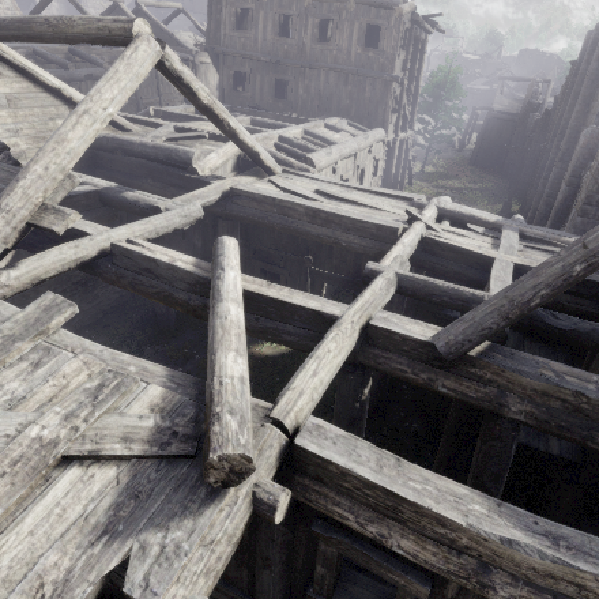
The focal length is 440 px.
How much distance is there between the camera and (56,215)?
6.77 m

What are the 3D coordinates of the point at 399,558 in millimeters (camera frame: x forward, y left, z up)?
(4274, -1041, -2677)

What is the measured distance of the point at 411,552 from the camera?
12.9ft

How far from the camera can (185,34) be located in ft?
126

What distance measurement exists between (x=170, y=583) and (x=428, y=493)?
2247 millimetres

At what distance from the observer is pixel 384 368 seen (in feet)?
20.6

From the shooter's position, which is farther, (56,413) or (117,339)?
(117,339)

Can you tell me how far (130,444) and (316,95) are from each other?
21.9 meters

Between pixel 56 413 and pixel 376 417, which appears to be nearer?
pixel 56 413

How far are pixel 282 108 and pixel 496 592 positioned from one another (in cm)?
2379

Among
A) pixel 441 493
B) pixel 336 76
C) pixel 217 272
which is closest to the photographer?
pixel 441 493

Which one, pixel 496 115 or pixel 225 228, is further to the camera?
pixel 496 115

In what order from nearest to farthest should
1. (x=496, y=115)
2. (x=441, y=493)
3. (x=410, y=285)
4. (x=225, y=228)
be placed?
1. (x=441, y=493)
2. (x=410, y=285)
3. (x=225, y=228)
4. (x=496, y=115)

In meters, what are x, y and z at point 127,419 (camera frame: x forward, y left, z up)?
(4.39, 1.65, -1.19)

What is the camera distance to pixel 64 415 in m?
4.37

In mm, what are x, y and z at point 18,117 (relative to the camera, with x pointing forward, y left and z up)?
(11104, 6447, 4187)

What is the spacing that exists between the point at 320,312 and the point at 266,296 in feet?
2.95

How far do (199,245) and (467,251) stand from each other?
7275mm

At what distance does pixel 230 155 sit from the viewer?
1290 centimetres

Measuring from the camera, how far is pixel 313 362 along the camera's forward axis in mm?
5101

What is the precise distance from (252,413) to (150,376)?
1.28 m

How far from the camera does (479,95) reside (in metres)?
66.8

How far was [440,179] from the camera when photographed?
37.6 meters
